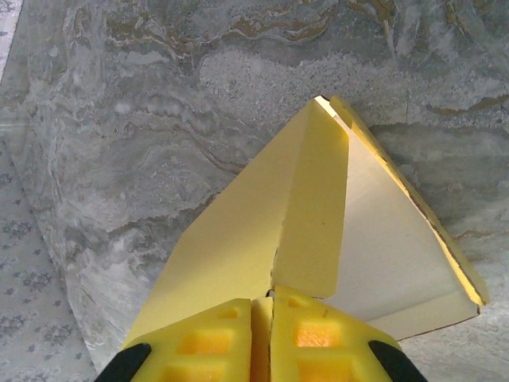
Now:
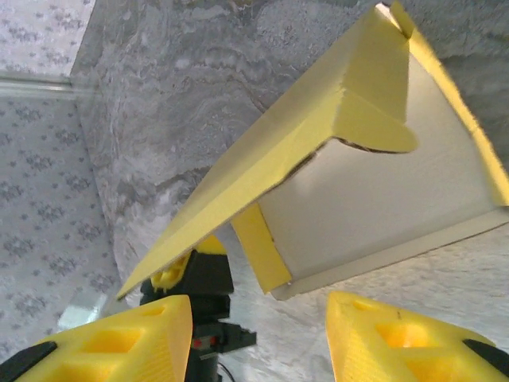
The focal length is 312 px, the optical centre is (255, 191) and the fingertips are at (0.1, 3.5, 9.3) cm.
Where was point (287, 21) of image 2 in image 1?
[231, 75]
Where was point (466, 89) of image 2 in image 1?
[412, 156]
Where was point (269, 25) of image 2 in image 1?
[212, 76]
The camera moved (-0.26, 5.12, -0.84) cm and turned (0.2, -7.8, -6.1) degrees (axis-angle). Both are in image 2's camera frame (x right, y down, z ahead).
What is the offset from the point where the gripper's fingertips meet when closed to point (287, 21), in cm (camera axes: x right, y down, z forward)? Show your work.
Same point in image 1: (231, 75)
Lens distortion: small
Without the rotation = (231, 75) rotated by (-0.2, 7.8, 6.1) degrees = (286, 76)
Shift in y = 76 - 21 = 55 px
Pixels from centre = 76 - 191 = -115 px
Depth = (focal length * move down - pixels from centre * move ahead) / shift = (312 * 5.12 - (-115) * (-0.84)) / 55 = (1597.44 - 96.6) / 55 = 1500.84 / 55 = 27.3 cm
Right of the camera = (x - centre x) * depth / focal length = (287 - 255) * 27.3 / 312 = 2.8 cm
Down from the camera = (y - centre y) * depth / focal length = (21 - 191) * 27.3 / 312 = -14.9 cm
From the fingertips = (right, down, depth) - fingertips = (2.8, -14.9, 27.3) - (0.1, 3.5, 9.3) = (2.7, -18.4, 18.0) cm
Is that point where the fingertips would close? no
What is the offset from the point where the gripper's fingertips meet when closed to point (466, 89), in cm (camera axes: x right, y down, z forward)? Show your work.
Same point in image 1: (412, 156)
Lens distortion: small
Without the rotation = (412, 156) rotated by (-0.2, 7.8, 6.1) degrees = (473, 175)
Shift in y = 175 - 89 = 86 px
Pixels from centre = 175 - 191 = -16 px
Depth = (focal length * move down - pixels from centre * move ahead) / shift = (312 * 5.12 - (-16) * (-0.84)) / 86 = (1597.44 - 13.44) / 86 = 1584 / 86 = 18.4 cm
Right of the camera: about 12.6 cm
Down from the camera: about -6.1 cm
From the fingertips = (right, down, depth) - fingertips = (12.6, -6.1, 18.4) - (0.1, 3.5, 9.3) = (12.5, -9.6, 9.1) cm
Is that point where the fingertips would close? no
